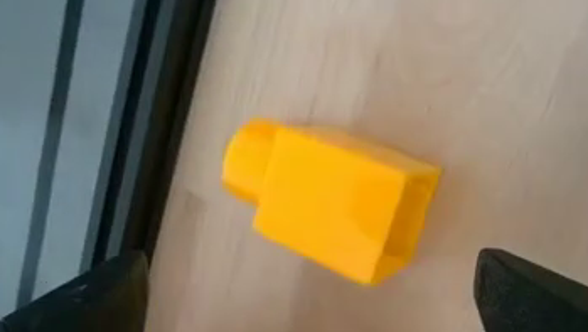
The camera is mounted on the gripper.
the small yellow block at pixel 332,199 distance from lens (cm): 14.0
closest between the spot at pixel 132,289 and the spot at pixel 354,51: spot at pixel 132,289
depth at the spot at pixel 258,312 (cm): 18.6
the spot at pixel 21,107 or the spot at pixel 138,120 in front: spot at pixel 138,120
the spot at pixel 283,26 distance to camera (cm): 17.3
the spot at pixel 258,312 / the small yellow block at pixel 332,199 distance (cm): 6.6
